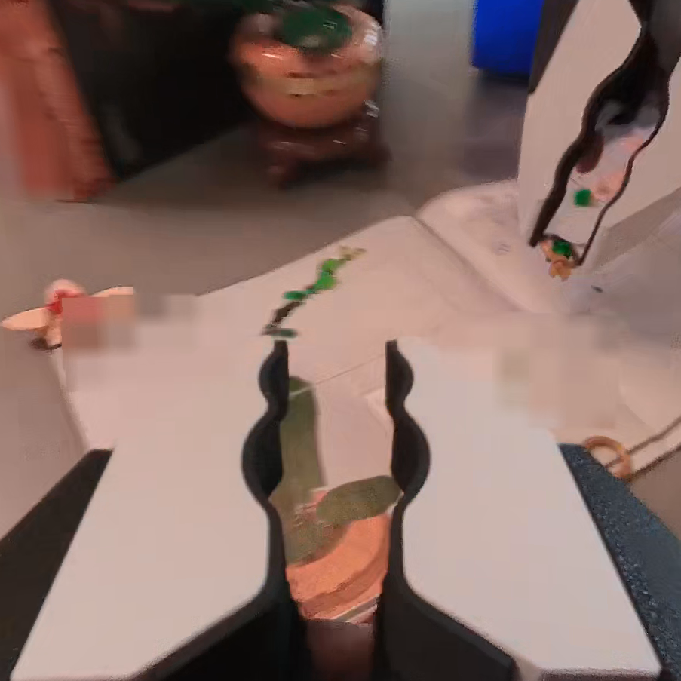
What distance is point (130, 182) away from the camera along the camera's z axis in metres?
0.37

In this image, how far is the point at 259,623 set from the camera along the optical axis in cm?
6.8

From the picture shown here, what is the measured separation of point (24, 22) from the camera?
0.29 m

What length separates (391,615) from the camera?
71 mm

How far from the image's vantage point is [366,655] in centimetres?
18.0

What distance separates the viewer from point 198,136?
0.39m

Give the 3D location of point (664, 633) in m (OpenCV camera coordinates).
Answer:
(0.035, 0.033, 0.064)

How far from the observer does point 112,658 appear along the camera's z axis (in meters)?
0.06

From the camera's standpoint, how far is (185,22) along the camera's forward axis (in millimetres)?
348

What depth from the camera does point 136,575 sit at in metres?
0.07
